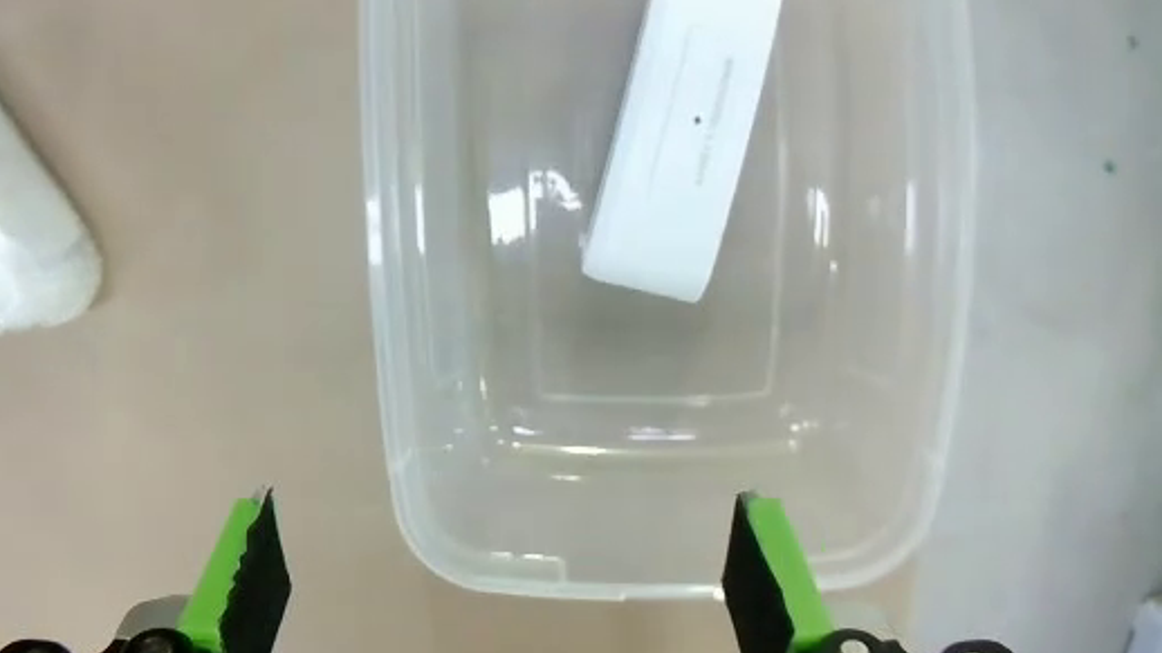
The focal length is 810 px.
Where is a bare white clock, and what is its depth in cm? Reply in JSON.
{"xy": [687, 120], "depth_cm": 28.5}
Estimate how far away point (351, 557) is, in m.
0.411
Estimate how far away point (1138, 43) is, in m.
0.910
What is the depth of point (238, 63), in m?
0.379
